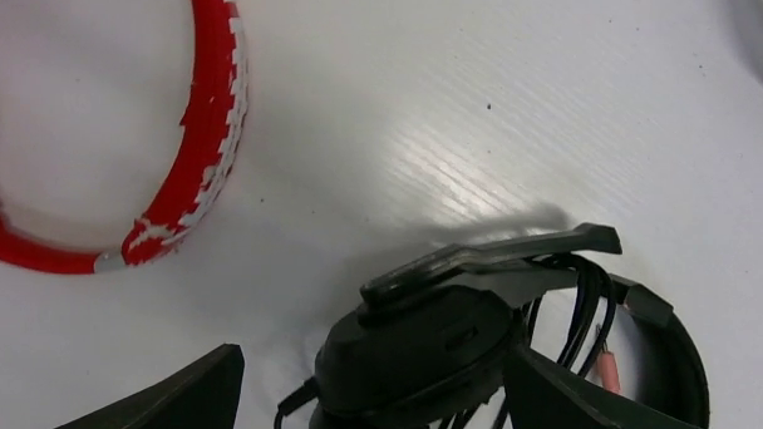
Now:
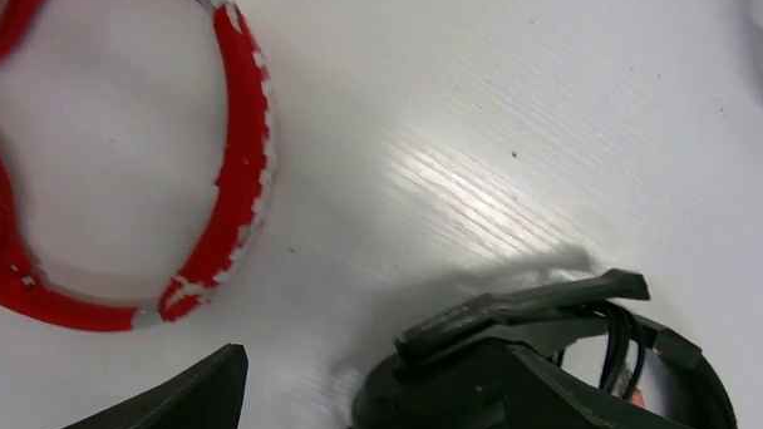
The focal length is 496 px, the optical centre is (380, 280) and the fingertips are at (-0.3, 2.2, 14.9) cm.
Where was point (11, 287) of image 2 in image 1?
out of view
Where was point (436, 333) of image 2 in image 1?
[402, 280]
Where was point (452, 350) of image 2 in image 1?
[418, 297]
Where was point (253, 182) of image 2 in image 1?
[220, 123]
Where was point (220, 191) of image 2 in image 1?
[185, 130]
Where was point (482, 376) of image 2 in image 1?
[446, 321]
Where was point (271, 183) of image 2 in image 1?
[239, 126]
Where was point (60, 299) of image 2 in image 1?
[21, 242]
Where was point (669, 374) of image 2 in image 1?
[639, 331]
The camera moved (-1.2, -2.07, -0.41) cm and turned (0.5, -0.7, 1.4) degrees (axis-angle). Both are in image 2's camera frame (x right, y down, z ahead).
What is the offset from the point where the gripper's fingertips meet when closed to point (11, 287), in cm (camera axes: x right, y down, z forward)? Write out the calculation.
Match in image 1: out of view, so can't triangulate
Depth by eye ~ 22.5 cm
Right of the camera ~ -17.0 cm
Down from the camera ~ 0.3 cm
From the fingertips = (right, down, depth) - fingertips = (-17.0, 0.3, 22.5) - (-0.3, 2.2, 14.9) = (-16.7, -1.9, 7.6) cm
Is that point where the fingertips would close? no
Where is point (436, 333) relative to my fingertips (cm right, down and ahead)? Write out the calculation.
Match in image 1: (402, 280)
Lens distortion: small
With the camera's turn undone = (402, 280) rotated by (-0.5, 0.7, -1.4) degrees = (408, 284)
Shift in y = 284 - 333 = -49 px
Pixels from centre = 284 - 280 = 4 px
Depth = (focal length * move down - pixels from centre * move ahead) / shift = (496 * (-2.07) - 4 * (-0.41)) / (-49) = (-1026.72 - (-1.64)) / (-49) = -1025.08 / (-49) = 20.9 cm
Right of the camera = (x - centre x) * depth / focal length = (436 - 380) * 20.9 / 496 = 2.4 cm
Down from the camera = (y - centre y) * depth / focal length = (333 - 280) * 20.9 / 496 = 2.2 cm
From the fingertips = (right, down, depth) - fingertips = (2.4, 2.2, 20.9) - (-0.3, 2.2, 14.9) = (2.7, 0.0, 6.0) cm
Is that point where the fingertips would close? no
